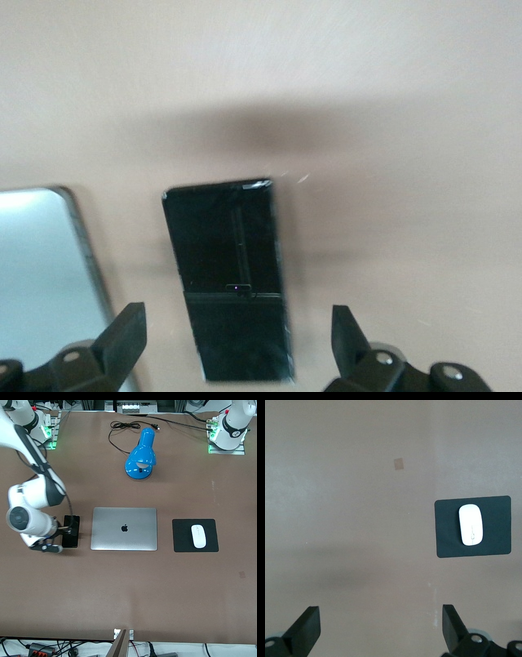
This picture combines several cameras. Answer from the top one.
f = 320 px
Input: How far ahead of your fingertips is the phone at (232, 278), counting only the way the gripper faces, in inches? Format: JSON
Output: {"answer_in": 1.9}
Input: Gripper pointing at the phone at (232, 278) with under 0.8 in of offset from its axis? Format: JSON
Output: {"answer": true}
